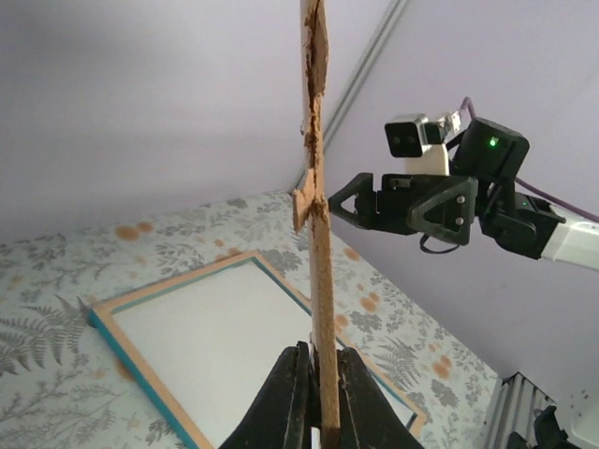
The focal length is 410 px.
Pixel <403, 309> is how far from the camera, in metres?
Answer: 0.935 m
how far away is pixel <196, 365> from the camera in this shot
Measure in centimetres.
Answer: 57.4 cm
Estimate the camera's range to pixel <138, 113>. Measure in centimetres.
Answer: 60.6 cm
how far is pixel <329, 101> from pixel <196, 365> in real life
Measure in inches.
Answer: 27.2 in
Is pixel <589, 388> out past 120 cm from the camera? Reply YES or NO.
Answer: NO
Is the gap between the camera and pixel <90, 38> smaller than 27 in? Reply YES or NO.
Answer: YES
